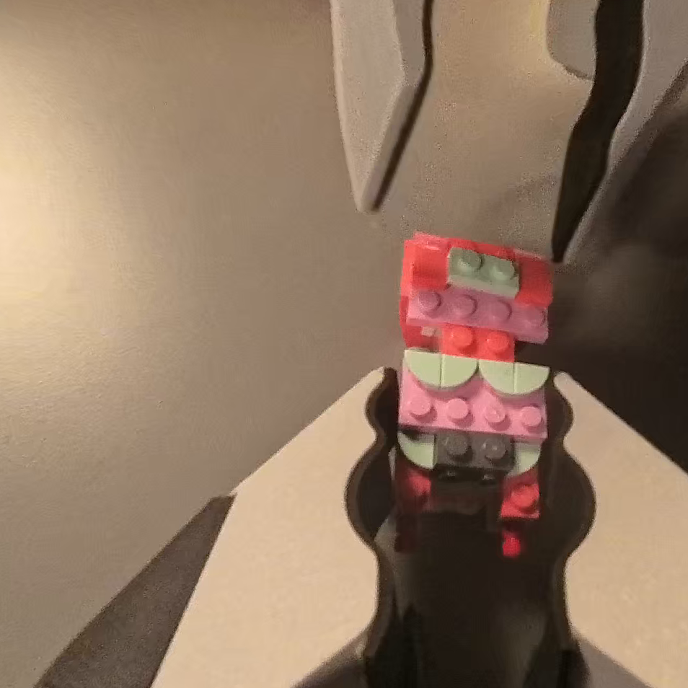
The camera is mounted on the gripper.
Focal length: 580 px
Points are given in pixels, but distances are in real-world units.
- Q: distance between the point at 42,130 and the point at 293,62?
- 3in
- Give me the range from the camera to the point at 179,409.
- 6in
- Which is further into the scene, the point at 293,62 or the point at 598,490?
- the point at 293,62
- Now determine: the point at 368,45 or the point at 42,130, which is farther from the camera?
- the point at 42,130
- Q: distance between the point at 179,409 and the point at 368,45?
- 4in
